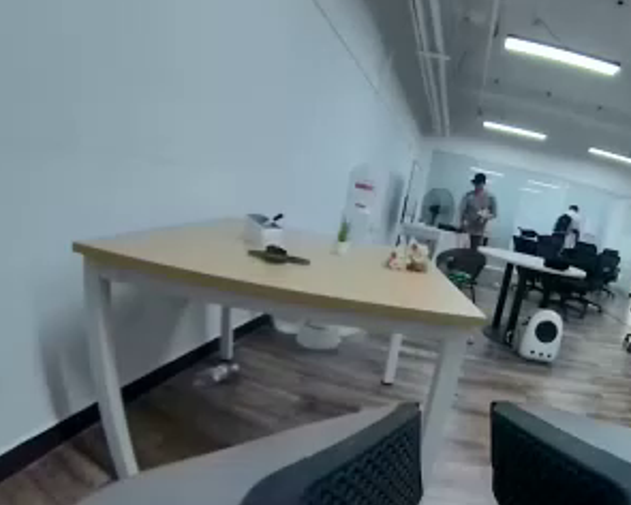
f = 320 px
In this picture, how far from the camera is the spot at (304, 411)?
1.487 metres
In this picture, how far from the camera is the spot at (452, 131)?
5.135 metres
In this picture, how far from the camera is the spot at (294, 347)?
2.153 metres
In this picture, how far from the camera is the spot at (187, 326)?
1.711 metres
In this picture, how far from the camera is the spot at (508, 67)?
4.196 metres
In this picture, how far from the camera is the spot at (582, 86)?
3.650 metres
